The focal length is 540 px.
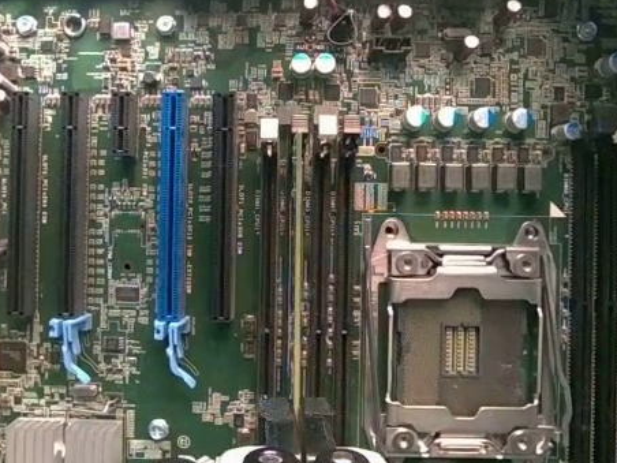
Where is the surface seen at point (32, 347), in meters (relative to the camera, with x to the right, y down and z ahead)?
(-0.114, 0.048, 0.216)

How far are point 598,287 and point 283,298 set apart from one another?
12.6cm

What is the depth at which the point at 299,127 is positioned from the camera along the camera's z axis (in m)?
0.199

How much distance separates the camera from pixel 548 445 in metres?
0.221

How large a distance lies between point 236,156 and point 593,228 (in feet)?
0.479

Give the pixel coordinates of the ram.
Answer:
(299,282)

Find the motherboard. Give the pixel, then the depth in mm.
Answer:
[190, 51], 214 mm

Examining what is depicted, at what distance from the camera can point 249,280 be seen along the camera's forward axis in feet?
0.718

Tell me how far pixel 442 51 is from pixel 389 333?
116 mm

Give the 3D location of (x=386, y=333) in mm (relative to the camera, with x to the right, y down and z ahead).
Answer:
(31, 41, 219)

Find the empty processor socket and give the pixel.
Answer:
(460, 344)

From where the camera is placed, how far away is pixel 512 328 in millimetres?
221

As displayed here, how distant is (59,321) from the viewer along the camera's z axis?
0.203m

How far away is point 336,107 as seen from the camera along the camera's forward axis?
0.713ft

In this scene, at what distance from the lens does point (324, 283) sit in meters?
0.218

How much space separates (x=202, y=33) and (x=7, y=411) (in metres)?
0.176

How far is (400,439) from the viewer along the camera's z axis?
218 mm
